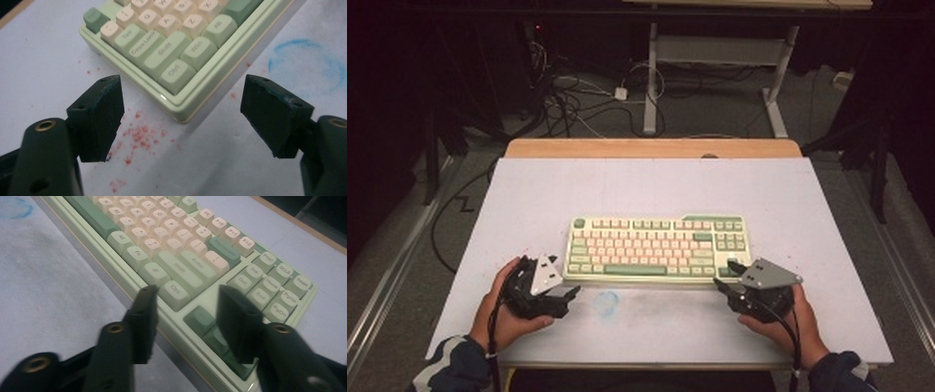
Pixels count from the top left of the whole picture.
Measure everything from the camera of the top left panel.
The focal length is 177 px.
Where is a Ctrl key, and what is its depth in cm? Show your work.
Location: (176, 75)
Edges: (166, 87), (186, 64)
Apparent span = √((186 − 166)² + (87 − 64)²) = 30 px
True span ≈ 2.1 cm
Distance from the camera = focal length × true span ÷ apparent span = 177 × 2.1 ÷ 30 = 12.4 cm
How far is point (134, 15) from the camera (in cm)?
15.2
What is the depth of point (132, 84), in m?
0.162
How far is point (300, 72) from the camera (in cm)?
12.5
